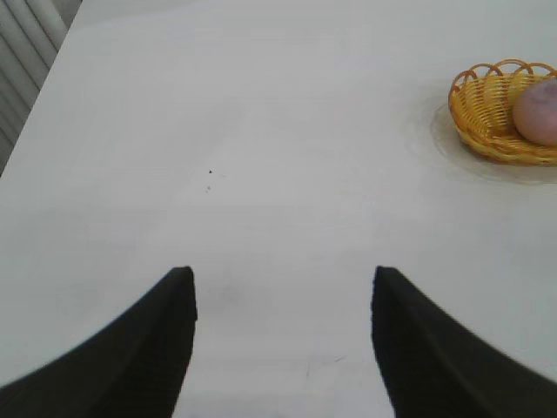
> Find how much deeper the spot at column 18, row 114 is than the spot at column 399, row 142 in this image. (Unit: inches) A rough figure will do. Say it as you would aloud.
six inches
> How much distance separates the camera from the spot at column 213, row 53, in inches? A rough figure will do. Say it as you would aloud.
twenty inches
> What's the camera depth reading for the spot at column 541, row 82, in inches? A rough figure will do. Say it as you would aloud.
sixteen inches
> Does the camera see the spot at column 541, row 349 at a greater distance than the spot at column 261, row 50?
no
> Depth to the spot at column 232, row 64, please. (Unit: inches) A rough figure will do. Say it as you would aloud.
twenty inches
